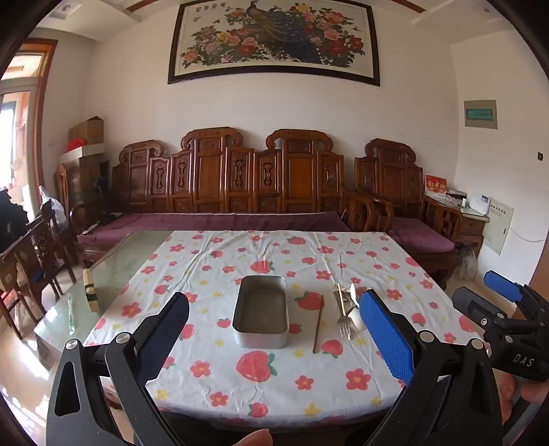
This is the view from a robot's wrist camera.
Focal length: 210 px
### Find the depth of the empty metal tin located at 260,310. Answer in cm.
About 52.6 centimeters.

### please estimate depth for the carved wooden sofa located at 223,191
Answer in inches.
About 62.4 inches.

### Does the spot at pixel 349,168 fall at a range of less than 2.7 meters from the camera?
Yep.

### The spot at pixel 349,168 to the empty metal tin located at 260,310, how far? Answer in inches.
About 57.4 inches.

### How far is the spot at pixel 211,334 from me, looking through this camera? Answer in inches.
About 17.5 inches.

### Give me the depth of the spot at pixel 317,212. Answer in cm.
About 161.0 centimeters.

